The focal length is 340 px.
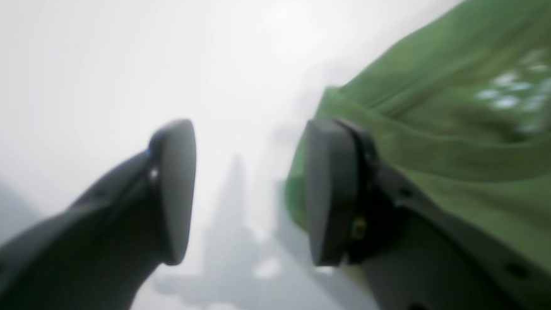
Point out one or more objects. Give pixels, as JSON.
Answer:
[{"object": "t-shirt", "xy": [510, 148]}]

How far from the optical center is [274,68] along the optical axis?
18.3 centimetres

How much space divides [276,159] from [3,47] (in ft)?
0.58

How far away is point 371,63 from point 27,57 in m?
0.20

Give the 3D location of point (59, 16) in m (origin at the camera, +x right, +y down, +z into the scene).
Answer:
(-0.124, -0.080, 0.190)

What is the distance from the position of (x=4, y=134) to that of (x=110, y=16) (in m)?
0.11

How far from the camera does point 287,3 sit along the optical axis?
0.18 m

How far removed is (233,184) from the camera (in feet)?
0.65

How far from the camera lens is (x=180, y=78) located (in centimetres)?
18.9

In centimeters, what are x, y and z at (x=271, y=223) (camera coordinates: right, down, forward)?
(-0.3, 4.0, 20.3)

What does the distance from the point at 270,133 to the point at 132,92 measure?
8.3 centimetres

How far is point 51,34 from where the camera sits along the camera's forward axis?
19.2 centimetres

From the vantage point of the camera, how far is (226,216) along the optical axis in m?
0.20

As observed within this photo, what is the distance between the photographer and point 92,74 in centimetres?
19.4

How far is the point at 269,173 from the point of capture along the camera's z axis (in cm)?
19.6
